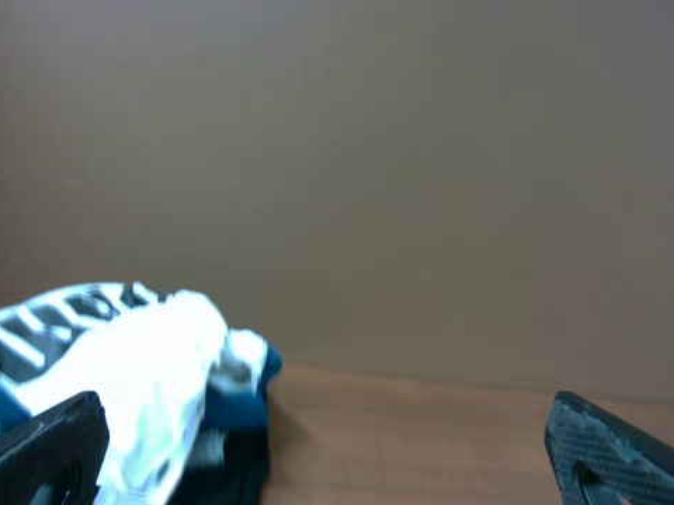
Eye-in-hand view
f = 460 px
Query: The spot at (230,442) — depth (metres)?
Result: I'd say 0.420 metres.
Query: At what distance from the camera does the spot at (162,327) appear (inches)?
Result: Looks like 16.3 inches.
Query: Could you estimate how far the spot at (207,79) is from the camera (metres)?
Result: 0.572 metres or so.
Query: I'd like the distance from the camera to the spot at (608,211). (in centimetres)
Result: About 59.6 centimetres from the camera.
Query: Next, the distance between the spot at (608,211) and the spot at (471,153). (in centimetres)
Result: I get 19.8 centimetres.
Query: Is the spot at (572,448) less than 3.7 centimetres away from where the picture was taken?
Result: Nope
